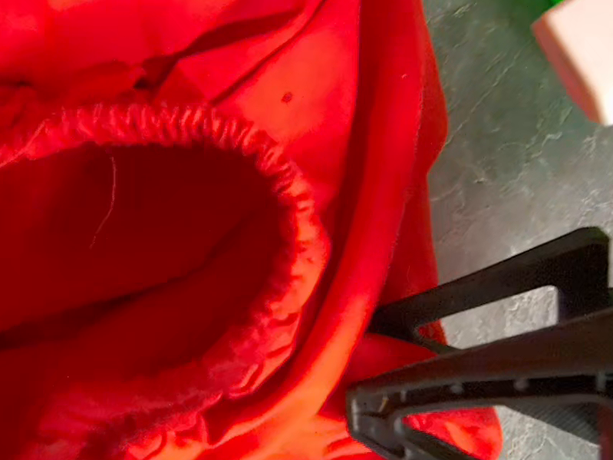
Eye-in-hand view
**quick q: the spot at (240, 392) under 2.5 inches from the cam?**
No

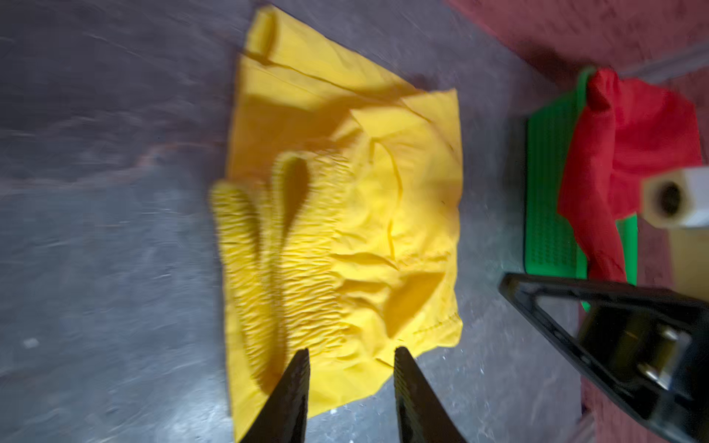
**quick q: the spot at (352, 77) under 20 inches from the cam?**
Yes

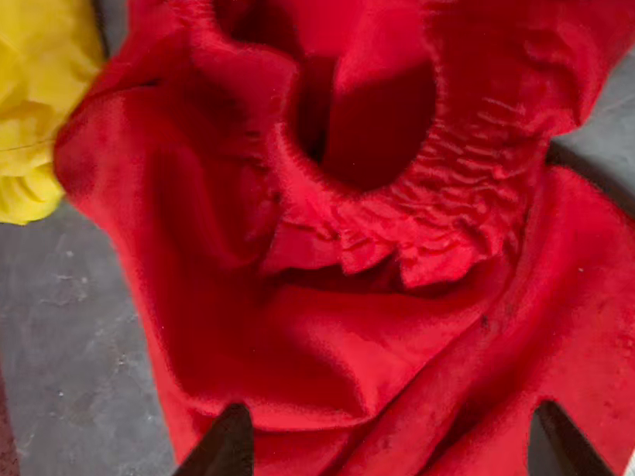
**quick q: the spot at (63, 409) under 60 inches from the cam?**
Yes

